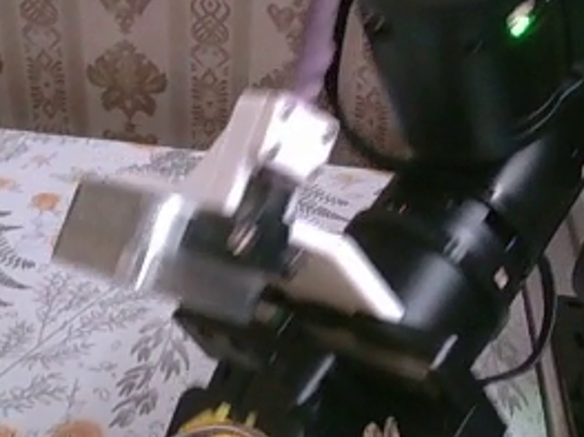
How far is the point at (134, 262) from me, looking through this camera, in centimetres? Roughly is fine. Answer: 20cm
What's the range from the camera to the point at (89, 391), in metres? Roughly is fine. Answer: 0.50m
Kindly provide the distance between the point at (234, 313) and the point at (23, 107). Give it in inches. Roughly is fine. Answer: 25in
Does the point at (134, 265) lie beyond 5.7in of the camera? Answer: yes
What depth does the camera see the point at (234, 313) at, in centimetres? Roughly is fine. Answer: 21cm
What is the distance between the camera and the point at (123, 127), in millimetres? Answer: 792mm
